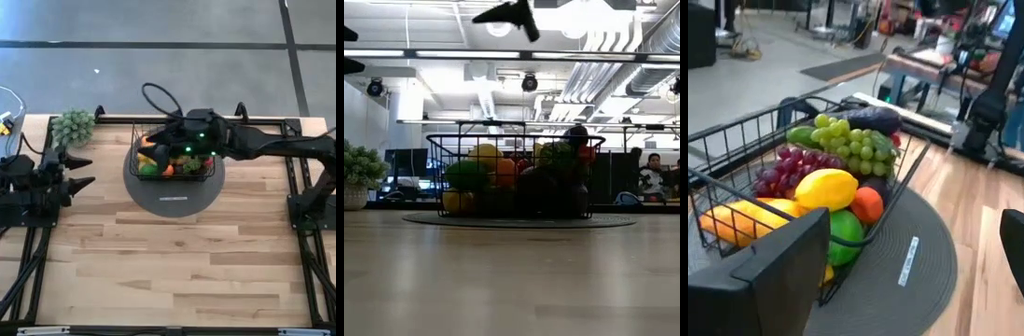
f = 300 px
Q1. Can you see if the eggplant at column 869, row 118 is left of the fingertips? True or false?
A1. True.

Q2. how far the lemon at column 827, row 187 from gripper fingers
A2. About 22.4 centimeters.

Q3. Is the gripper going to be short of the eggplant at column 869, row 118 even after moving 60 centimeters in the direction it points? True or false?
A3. False.

